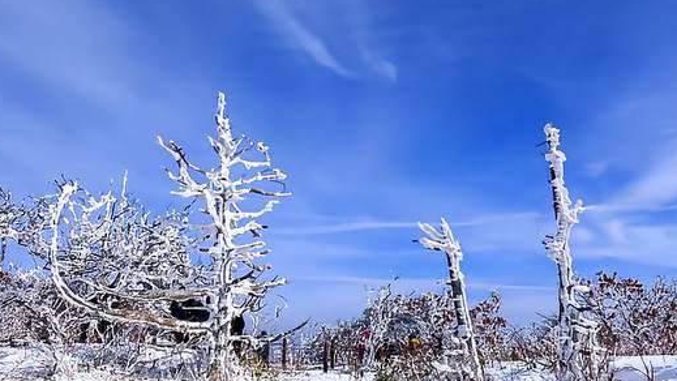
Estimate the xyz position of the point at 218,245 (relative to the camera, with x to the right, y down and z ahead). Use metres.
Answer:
(-2.37, 1.09, 11.74)

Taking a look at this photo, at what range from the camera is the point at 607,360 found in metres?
7.18

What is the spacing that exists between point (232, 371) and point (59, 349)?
3.12 metres

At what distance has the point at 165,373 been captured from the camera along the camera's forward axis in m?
11.2

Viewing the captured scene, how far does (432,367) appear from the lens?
7.44 m

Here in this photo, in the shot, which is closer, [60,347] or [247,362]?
[60,347]

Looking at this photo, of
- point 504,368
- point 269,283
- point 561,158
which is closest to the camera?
point 561,158

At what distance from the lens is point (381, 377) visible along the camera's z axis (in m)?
9.35

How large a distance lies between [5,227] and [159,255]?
11.6ft

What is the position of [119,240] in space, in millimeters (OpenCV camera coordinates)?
(-5551, 1269, 15079)

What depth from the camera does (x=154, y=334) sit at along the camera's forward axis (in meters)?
12.9

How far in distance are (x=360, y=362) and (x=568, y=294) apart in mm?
5913

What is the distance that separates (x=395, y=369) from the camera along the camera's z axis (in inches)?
363

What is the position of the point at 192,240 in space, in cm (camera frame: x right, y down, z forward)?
(-346, 119, 1409)

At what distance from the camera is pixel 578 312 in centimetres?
752

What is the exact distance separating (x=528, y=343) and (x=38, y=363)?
10449 mm

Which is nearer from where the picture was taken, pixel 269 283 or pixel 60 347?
pixel 60 347

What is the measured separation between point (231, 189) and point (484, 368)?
19.3 feet

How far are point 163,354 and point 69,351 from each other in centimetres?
206

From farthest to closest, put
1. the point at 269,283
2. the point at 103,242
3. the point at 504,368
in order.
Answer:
the point at 103,242 > the point at 269,283 > the point at 504,368

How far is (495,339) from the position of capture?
51.5 feet

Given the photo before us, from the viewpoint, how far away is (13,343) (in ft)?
44.7

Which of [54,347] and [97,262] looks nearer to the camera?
[54,347]
